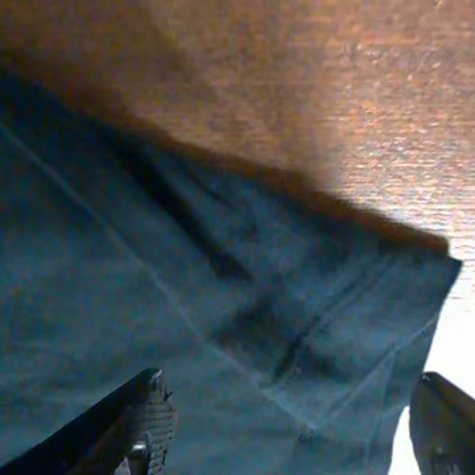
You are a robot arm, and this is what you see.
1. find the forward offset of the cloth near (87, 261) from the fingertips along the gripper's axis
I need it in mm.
Approx. 41 millimeters.
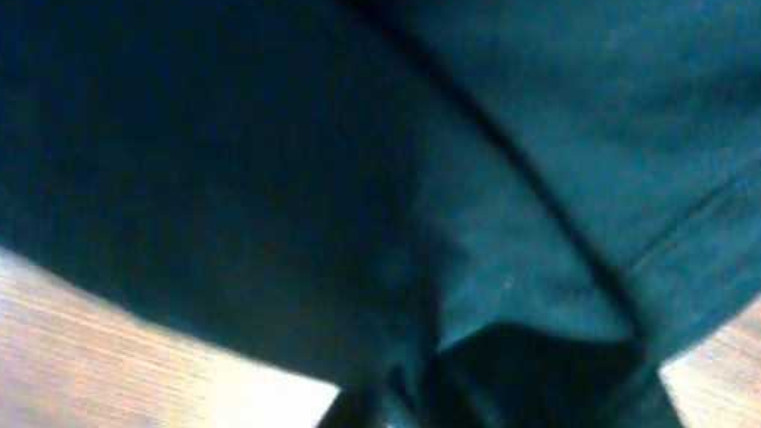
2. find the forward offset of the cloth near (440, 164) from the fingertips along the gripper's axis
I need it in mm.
Approx. 19 millimeters.
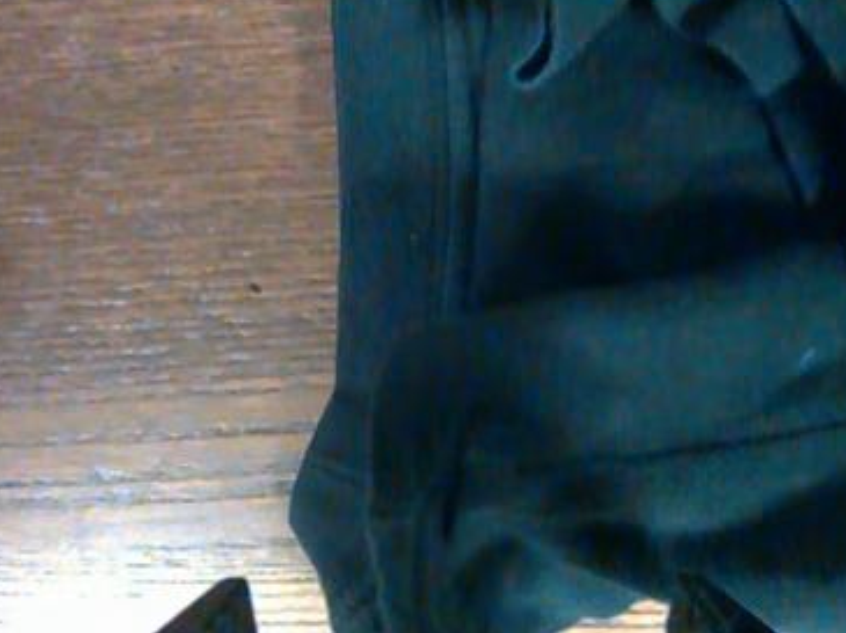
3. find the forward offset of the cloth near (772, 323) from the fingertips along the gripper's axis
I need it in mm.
Approx. 41 millimeters.
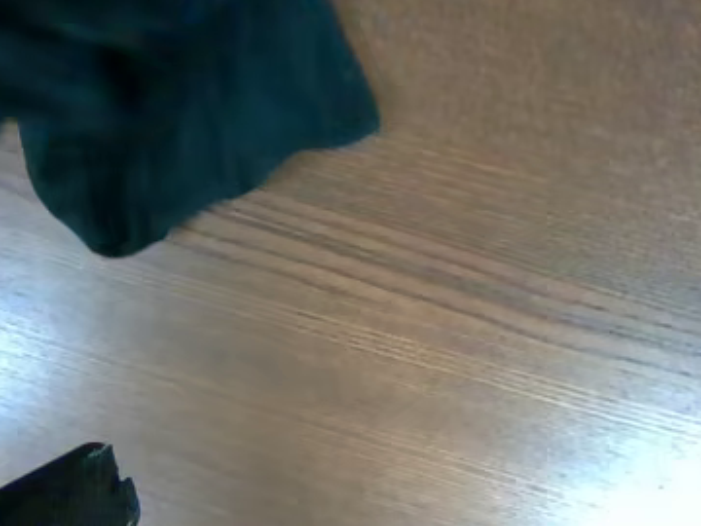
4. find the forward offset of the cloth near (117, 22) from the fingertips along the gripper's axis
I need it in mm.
Approx. 229 millimeters.
